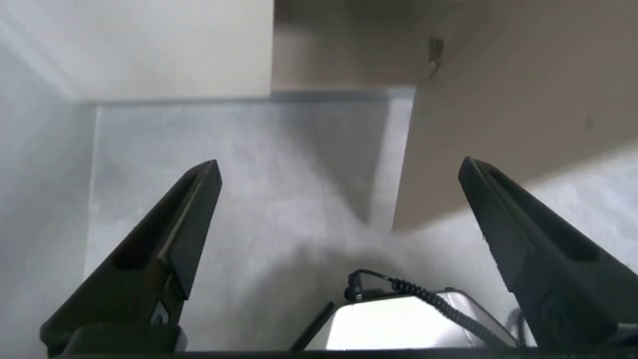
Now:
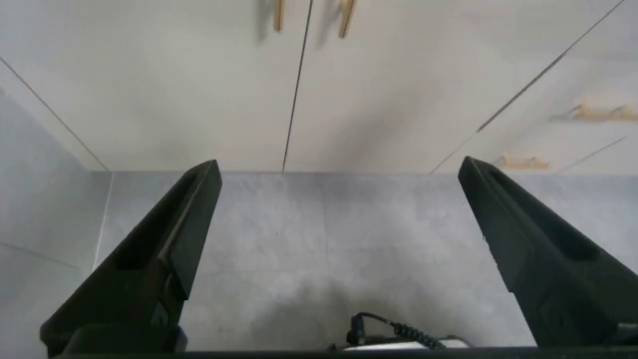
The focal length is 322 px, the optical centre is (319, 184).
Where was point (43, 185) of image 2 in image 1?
[23, 112]
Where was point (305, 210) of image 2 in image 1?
[297, 138]
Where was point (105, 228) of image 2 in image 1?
[97, 164]
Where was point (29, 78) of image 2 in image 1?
out of view
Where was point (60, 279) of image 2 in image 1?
[57, 209]
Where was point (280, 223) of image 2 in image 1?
[273, 152]
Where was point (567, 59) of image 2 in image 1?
out of view
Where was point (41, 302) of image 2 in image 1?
[41, 228]
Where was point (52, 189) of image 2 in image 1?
[33, 117]
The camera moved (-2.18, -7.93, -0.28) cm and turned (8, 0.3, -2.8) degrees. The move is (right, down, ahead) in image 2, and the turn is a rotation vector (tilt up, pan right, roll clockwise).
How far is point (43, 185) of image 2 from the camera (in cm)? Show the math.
Match in image 1: (23, 112)
Lens distortion: too large to triangulate
Estimated depth: about 57.7 cm
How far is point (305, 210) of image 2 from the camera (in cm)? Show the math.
Match in image 1: (297, 138)
Lens distortion: small
Corrected for the turn = (297, 138) rotated by (-8, -0.3, 2.8) degrees = (297, 182)
Disparity in y = 182 - 210 = -28 px
Pixels from centre = 182 - 184 = -2 px
Depth = (focal length * move down - pixels from centre * move ahead) / disparity = (322 * (-7.93) - (-2) * (-0.28)) / (-28) = (-2553.46 - 0.56) / (-28) = -2554.02 / (-28) = 91.2 cm
